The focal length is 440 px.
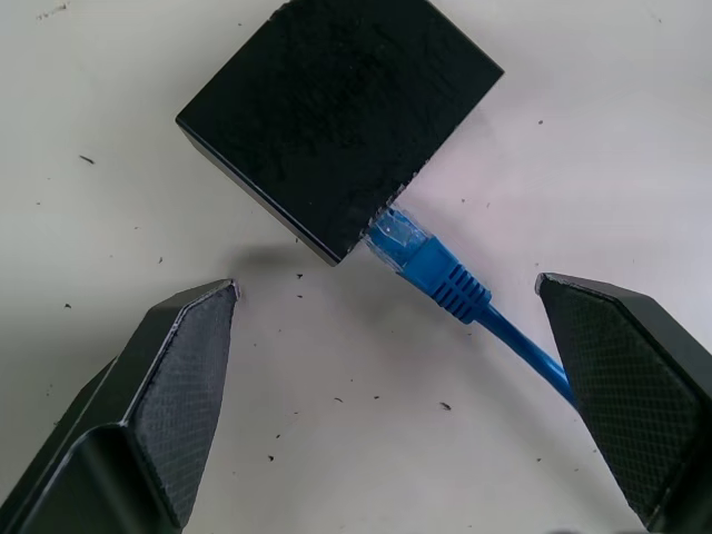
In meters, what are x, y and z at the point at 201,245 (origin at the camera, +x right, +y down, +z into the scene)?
(-0.035, -0.005, 0.104)

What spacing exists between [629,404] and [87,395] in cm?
8.3

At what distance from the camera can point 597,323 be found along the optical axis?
78mm

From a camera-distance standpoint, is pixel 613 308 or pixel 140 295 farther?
pixel 140 295

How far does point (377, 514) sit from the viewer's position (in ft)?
0.341

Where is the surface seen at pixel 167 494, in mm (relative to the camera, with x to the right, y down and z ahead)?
(-27, 34, 65)

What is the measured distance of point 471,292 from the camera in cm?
10.3

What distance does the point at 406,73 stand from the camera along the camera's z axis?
0.095m

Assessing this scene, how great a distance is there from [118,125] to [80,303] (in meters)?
0.043

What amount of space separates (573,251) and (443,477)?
0.067m

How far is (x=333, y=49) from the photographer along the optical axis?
93 mm

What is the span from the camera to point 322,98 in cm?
9.3

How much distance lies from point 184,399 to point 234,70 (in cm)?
6.6

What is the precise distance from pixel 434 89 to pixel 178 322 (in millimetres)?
71

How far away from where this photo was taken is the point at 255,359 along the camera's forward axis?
0.104 metres

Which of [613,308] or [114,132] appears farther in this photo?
[114,132]

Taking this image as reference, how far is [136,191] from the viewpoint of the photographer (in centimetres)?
10.3

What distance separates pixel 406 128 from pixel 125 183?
66 millimetres

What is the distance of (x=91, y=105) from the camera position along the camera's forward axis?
0.338 feet

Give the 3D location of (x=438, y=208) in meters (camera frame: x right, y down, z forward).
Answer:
(0.023, -0.015, 0.113)
